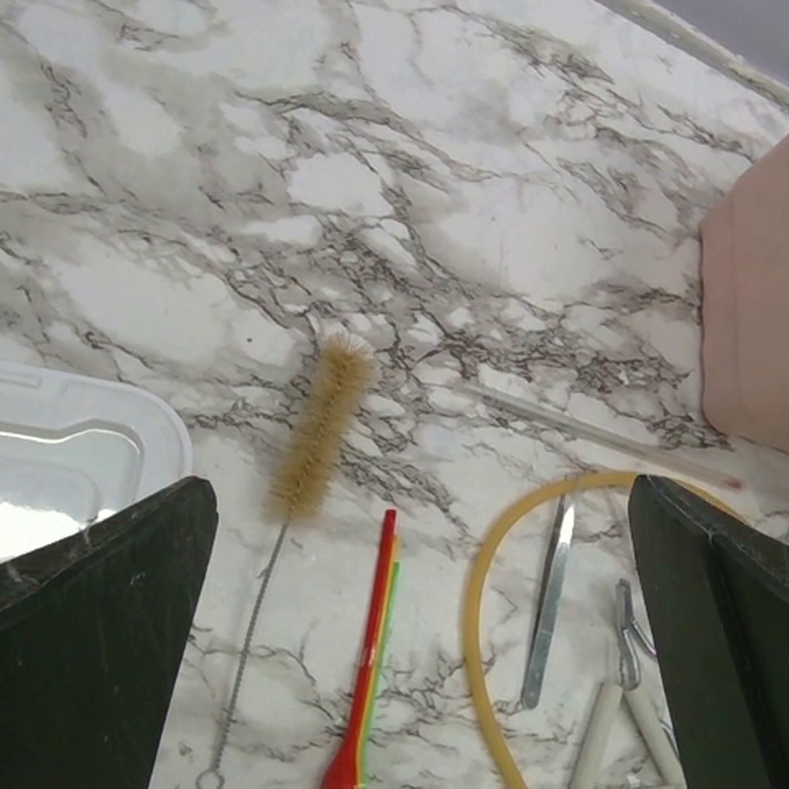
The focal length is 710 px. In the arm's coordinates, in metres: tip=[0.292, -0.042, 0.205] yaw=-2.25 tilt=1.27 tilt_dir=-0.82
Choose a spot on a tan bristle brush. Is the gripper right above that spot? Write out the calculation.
Tan bristle brush: at (344, 357)
Spot straight below the gripper: (262, 587)
Offset right in the image ≈ 0.028 m
Offset up in the image ≈ 0.109 m
Image right, in the arm's axes = (cos(yaw), sin(yaw)) = (cos(-2.25), sin(-2.25)) = (-0.628, -0.778)
Image up, in the arm's axes = (-sin(yaw), cos(yaw)) = (0.778, -0.628)
Move = offset right × image right + offset up × image up = 0.028 × (-0.628, -0.778) + 0.109 × (0.778, -0.628) = (0.067, -0.090) m
Goal = tip + move = (0.292, -0.042) + (0.067, -0.090) = (0.359, -0.132) m
Length of the move = √(0.067² + (-0.090)²) = 0.112 m
Lined up (within 0.02 m)? 0.112 ≥ 0.02, so no
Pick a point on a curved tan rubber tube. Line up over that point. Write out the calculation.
Curved tan rubber tube: at (605, 477)
Spot straight below the gripper: (262, 587)
Offset right in the image ≈ 0.185 m
Offset up in the image ≈ 0.068 m
Image right, in the arm's axes = (cos(yaw), sin(yaw)) = (cos(-2.25), sin(-2.25)) = (-0.628, -0.778)
Image up, in the arm's axes = (-sin(yaw), cos(yaw)) = (0.778, -0.628)
Move = offset right × image right + offset up × image up = 0.185 × (-0.628, -0.778) + 0.068 × (0.778, -0.628) = (-0.063, -0.187) m
Goal = tip + move = (0.292, -0.042) + (-0.063, -0.187) = (0.229, -0.229) m
Length of the move = √((-0.063)² + (-0.187)²) = 0.197 m
Already lined up (within 0.02 m)? 0.197 ≥ 0.02, so no
